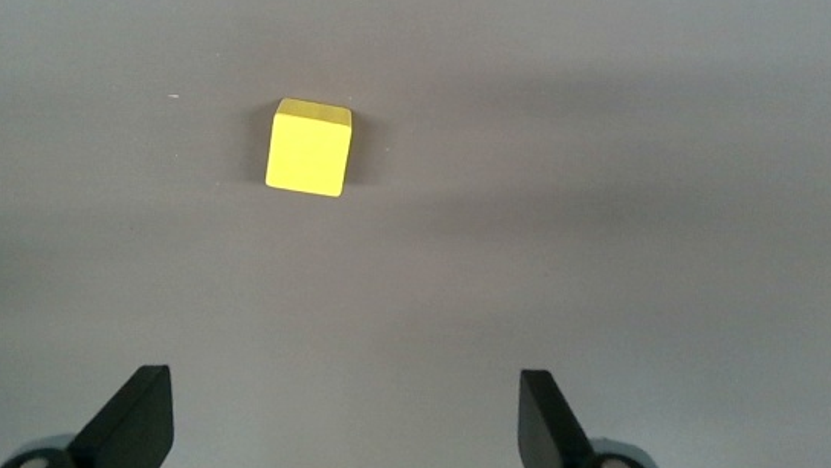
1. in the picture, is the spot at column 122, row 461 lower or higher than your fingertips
Lower.
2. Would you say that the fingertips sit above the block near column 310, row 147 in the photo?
No.
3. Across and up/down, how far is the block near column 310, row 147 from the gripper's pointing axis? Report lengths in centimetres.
3.7 centimeters left, then 4.9 centimeters up.
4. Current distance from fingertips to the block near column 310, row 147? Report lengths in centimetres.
22.6 centimeters.
